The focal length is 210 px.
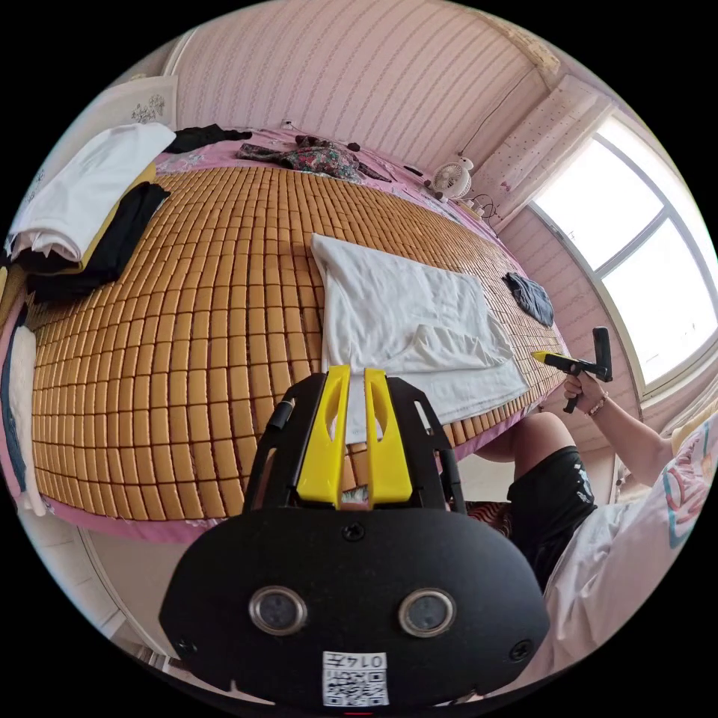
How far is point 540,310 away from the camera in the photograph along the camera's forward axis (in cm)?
80.0

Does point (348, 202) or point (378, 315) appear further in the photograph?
point (348, 202)

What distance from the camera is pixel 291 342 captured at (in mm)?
278

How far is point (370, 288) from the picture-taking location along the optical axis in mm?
382

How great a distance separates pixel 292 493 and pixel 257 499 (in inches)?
0.51

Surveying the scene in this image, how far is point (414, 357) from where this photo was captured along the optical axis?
1.157 ft

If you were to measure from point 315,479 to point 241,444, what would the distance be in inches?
7.50

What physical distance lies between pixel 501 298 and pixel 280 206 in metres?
0.79

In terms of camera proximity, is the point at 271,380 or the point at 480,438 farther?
the point at 480,438

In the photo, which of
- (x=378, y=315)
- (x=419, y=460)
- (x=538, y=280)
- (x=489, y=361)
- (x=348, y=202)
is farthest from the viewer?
(x=538, y=280)

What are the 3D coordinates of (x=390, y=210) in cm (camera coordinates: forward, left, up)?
(61.7, -9.9, 54.2)

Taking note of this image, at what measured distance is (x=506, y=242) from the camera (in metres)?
1.60

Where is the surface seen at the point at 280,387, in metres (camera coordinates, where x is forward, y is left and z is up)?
(0.248, 0.100, -0.028)

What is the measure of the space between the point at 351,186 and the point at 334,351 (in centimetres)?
72.3

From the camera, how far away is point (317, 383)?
10.4 cm

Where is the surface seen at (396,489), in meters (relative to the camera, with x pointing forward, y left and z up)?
(0.062, -0.011, -0.041)

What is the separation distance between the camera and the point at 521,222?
4.573ft

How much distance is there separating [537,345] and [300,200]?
968 millimetres

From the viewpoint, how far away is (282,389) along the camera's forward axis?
24.8 cm

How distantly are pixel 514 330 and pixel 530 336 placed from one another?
0.492 ft

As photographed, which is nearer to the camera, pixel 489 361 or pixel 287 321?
pixel 287 321

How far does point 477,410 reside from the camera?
36.5 centimetres

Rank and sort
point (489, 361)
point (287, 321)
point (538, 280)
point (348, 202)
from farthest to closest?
point (538, 280) → point (348, 202) → point (489, 361) → point (287, 321)
